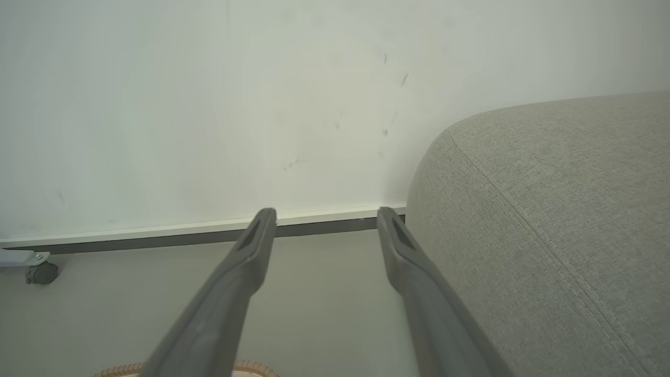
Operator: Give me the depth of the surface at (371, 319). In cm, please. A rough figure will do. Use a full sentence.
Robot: The camera's distance to the surface at (371, 319) comes out to 46 cm.
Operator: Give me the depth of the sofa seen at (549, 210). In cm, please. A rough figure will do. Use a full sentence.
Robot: The camera's distance to the sofa seen at (549, 210) comes out to 18 cm.
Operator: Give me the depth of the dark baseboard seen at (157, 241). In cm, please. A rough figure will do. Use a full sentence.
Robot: The camera's distance to the dark baseboard seen at (157, 241) comes out to 65 cm.
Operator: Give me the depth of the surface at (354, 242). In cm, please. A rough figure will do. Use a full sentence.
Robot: The camera's distance to the surface at (354, 242) comes out to 60 cm.
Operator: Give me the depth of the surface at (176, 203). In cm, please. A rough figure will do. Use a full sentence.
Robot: The camera's distance to the surface at (176, 203) comes out to 58 cm.
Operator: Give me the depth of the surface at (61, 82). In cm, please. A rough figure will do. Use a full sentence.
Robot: The camera's distance to the surface at (61, 82) comes out to 41 cm.
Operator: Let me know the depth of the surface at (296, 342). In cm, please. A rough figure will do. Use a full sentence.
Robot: As far as I can tell, the surface at (296, 342) is 45 cm from the camera.
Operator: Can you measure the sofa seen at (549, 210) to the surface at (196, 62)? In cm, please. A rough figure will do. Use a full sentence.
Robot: The sofa seen at (549, 210) and the surface at (196, 62) sit about 50 cm from each other.
